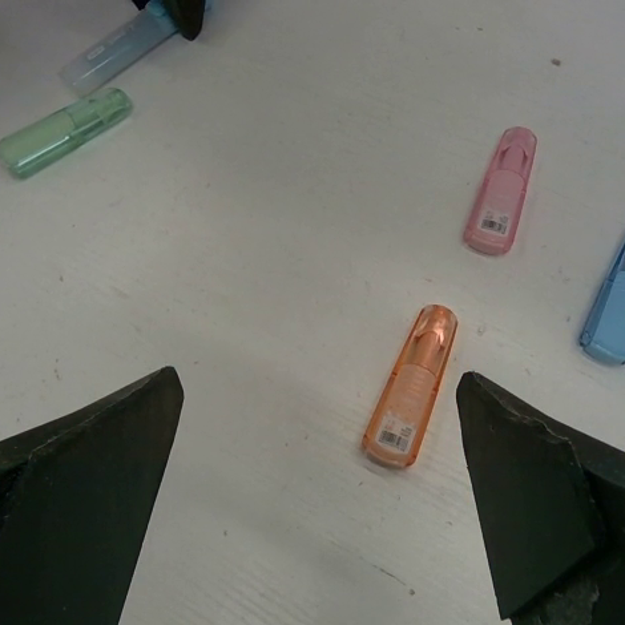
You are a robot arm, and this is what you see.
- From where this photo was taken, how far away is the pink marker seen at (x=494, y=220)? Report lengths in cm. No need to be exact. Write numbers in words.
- twenty-eight centimetres
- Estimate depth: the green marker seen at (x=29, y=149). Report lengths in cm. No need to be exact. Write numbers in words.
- thirty-one centimetres
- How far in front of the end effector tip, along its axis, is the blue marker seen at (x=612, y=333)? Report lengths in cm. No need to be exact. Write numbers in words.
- eight centimetres
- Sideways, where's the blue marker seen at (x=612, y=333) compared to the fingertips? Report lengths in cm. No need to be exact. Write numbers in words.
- fourteen centimetres to the right
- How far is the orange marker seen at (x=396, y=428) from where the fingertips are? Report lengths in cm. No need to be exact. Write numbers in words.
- eleven centimetres
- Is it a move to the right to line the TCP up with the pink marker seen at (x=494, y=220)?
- yes
